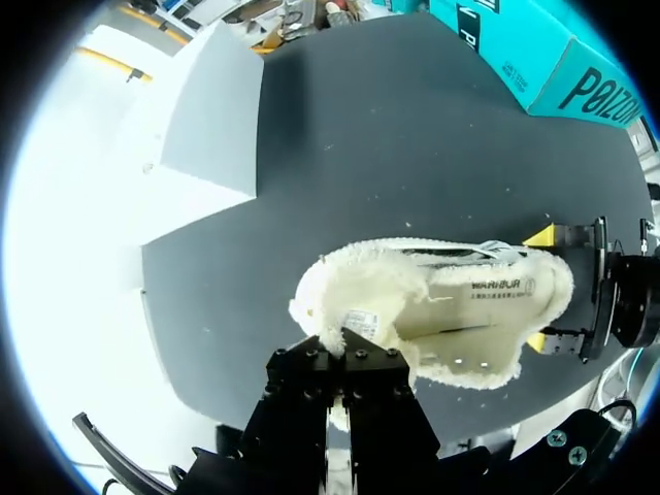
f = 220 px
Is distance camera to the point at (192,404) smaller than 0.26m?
no
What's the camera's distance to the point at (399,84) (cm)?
20.3cm
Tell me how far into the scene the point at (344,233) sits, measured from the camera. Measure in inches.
8.8in
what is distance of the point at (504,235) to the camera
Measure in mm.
171mm
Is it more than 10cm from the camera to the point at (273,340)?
yes
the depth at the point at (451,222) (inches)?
7.5in
